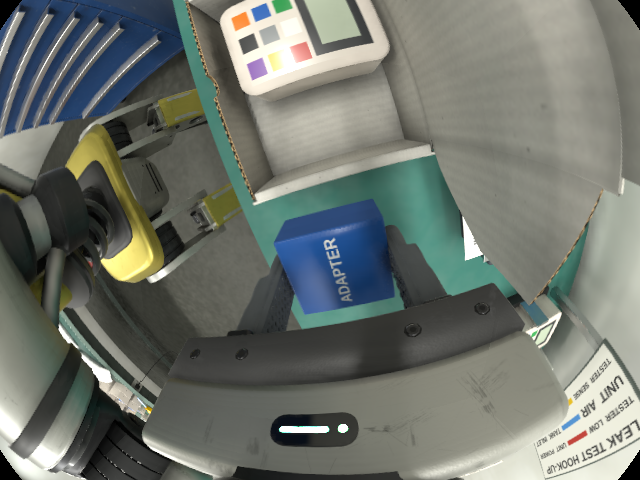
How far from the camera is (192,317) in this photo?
154.9 centimetres

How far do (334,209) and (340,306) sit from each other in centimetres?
6.2

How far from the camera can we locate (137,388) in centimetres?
100.1

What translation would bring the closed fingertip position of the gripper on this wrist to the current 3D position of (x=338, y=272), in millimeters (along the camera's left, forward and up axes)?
(1, -21, -11)

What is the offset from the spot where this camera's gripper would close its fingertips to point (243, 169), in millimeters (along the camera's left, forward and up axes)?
(74, 23, 65)

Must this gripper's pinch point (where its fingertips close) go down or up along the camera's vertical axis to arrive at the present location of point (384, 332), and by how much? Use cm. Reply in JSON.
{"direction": "down", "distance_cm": 1.7}

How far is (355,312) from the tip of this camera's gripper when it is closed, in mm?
216

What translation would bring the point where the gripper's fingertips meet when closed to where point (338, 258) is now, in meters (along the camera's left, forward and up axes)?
(0.002, -0.025, -0.003)

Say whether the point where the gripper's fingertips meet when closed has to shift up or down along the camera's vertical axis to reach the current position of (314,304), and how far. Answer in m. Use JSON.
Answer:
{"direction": "down", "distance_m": 0.033}

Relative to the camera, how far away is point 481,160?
9.5 cm

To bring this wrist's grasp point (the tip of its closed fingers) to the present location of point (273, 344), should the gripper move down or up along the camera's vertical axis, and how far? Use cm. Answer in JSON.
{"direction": "down", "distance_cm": 2.4}

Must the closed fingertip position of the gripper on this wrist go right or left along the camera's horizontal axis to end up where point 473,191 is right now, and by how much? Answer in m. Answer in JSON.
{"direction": "right", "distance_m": 0.079}

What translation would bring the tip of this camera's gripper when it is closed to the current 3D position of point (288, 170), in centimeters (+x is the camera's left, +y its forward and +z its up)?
(4.7, 9.4, 8.4)

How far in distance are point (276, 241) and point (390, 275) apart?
0.068m

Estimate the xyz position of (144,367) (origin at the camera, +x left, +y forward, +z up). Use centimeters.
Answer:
(248.6, 224.2, -180.6)

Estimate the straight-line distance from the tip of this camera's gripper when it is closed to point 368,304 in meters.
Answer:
0.207

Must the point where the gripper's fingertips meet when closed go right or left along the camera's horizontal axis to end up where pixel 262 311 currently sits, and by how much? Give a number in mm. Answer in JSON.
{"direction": "left", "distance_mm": 38}

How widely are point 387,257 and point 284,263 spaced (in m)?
0.058

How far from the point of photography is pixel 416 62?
0.117 m

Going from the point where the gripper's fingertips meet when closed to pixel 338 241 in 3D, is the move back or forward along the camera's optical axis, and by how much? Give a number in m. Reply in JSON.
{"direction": "back", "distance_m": 0.030}
